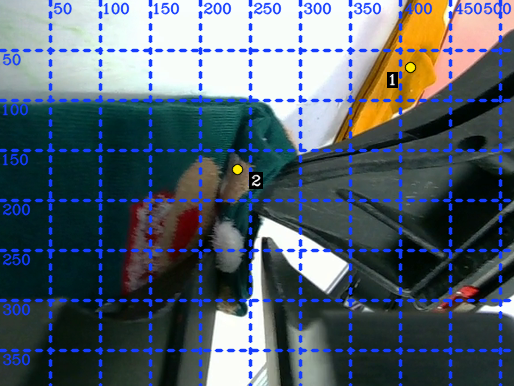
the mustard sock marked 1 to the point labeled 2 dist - 19.9 cm
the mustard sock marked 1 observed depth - 25.8 cm
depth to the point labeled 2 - 12.4 cm
